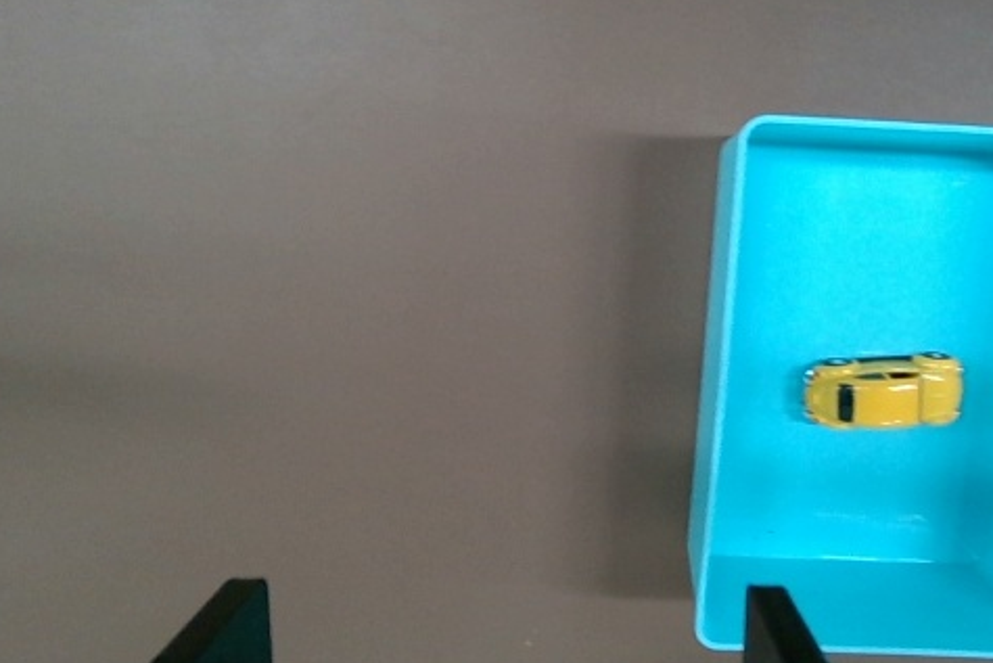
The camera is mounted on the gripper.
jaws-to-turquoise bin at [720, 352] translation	10 centimeters right; 0 centimeters up; 30 centimeters forward.
